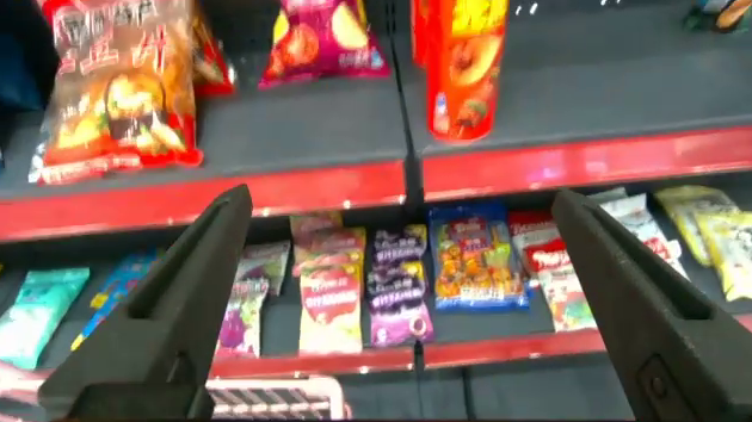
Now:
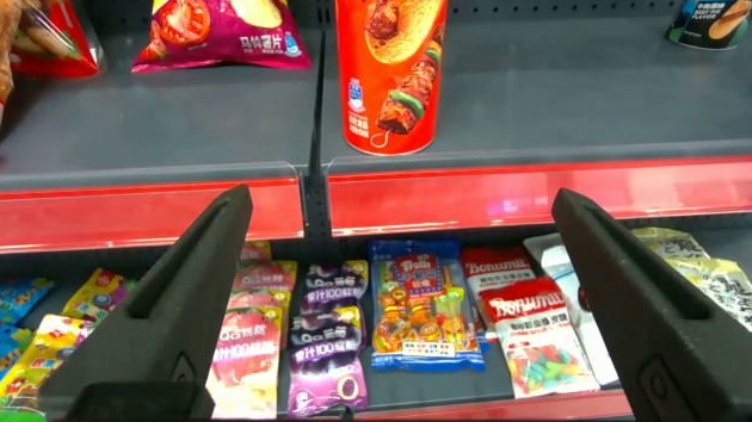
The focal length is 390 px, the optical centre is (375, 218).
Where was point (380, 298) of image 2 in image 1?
[438, 255]
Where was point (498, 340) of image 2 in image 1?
[540, 286]
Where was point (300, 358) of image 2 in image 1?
[376, 303]
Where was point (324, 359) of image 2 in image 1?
[396, 304]
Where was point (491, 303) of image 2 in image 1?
[533, 256]
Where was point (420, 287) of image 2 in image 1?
[472, 245]
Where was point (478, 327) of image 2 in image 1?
[522, 275]
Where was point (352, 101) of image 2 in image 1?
[438, 108]
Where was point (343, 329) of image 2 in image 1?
[409, 281]
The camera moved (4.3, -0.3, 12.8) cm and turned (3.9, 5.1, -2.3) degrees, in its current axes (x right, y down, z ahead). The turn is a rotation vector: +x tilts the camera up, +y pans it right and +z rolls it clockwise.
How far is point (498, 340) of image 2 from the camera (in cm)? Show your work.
In image 1: (540, 286)
Lens distortion: small
With the camera's turn undone = (540, 286) rotated by (-3.9, -5.1, 2.3) degrees = (499, 317)
Disparity in y = 317 − 340 = -23 px
Pixels from centre = 317 − 218 = 99 px
Depth = (focal length × move down − pixels from centre × move ahead) / disparity = (390 × (-0.3) − 99 × 12.8) / (-23) = (-117 − 1267.2) / (-23) = -1384.2 / (-23) = 60.2 cm
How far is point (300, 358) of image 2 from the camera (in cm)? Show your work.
In image 1: (376, 303)
Lens distortion: small
With the camera's turn undone = (376, 303) rotated by (-3.9, -5.1, 2.3) degrees = (337, 331)
Disparity in x = 337 − 300 = 37 px
Pixels from centre = 337 − 375 = -38 px
Depth = (focal length × move right − pixels from centre × move ahead) / disparity = (390 × 4.3 − (-38) × 12.8) / 37 = (1677 − (-486.4)) / 37 = 2163.4 / 37 = 58.5 cm
